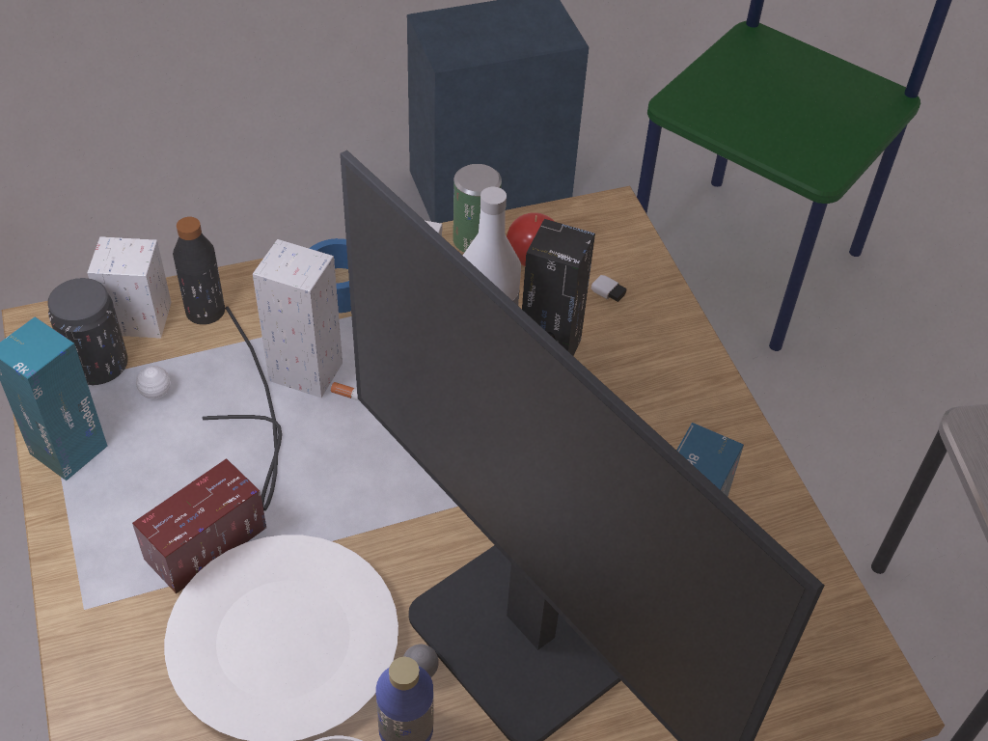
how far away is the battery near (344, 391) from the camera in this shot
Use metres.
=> 1.65 metres
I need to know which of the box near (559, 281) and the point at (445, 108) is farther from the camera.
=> the point at (445, 108)
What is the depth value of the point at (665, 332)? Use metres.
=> 1.75 metres
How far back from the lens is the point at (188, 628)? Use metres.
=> 1.42 metres
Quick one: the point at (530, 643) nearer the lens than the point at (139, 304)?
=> yes
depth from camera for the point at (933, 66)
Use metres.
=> 3.48 metres
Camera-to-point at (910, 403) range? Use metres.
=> 2.70 metres
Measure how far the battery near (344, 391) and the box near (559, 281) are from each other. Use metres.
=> 0.31 metres
